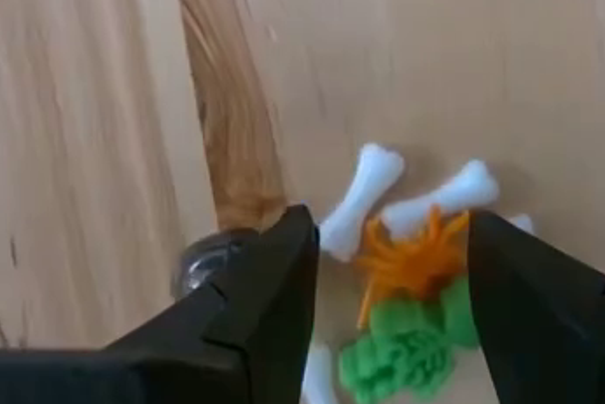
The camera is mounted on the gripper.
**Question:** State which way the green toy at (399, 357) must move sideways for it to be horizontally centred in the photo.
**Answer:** left

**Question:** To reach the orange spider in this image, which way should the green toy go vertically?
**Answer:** up

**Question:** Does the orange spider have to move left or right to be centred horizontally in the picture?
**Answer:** left

